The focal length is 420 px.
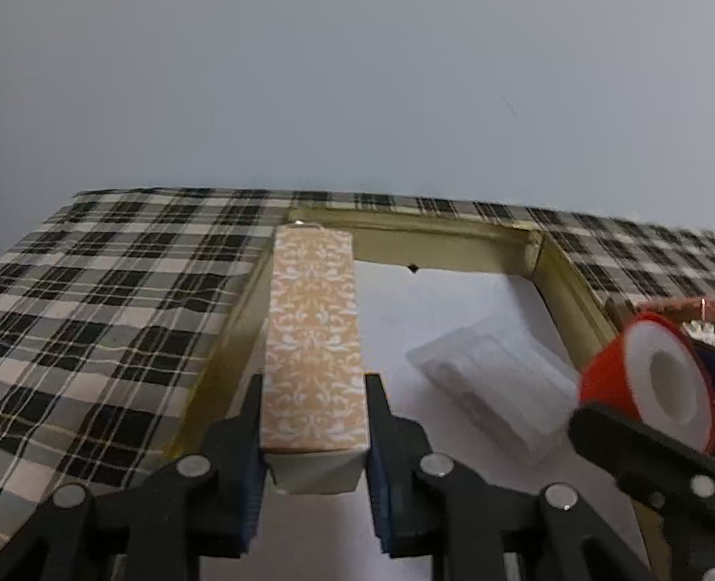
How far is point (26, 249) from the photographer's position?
31.1 centimetres

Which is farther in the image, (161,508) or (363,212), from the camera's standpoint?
(363,212)

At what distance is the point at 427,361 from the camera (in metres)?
0.226

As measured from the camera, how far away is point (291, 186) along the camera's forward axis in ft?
1.505

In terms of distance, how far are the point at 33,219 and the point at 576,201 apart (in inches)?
29.70

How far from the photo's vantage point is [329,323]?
4.28 inches

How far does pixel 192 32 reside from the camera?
355 mm

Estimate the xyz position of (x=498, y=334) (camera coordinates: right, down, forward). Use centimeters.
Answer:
(8.9, 2.8, 25.1)

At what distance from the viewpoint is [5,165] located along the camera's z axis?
419 mm

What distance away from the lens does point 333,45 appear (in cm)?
37.3

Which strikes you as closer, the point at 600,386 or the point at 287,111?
the point at 600,386

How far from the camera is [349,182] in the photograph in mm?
456

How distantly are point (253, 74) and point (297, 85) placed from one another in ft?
0.160

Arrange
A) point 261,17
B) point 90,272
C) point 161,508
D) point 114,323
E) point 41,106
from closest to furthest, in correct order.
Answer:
point 161,508
point 114,323
point 90,272
point 261,17
point 41,106

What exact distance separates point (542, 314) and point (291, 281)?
0.212 metres

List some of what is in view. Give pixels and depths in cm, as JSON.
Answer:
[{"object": "white foam insert", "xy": [497, 382], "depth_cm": 21.6}, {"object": "white floor", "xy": [451, 305], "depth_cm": 27.4}]

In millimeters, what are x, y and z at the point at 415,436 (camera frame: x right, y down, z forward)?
(13, 33, 89)

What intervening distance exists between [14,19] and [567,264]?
2.174ft
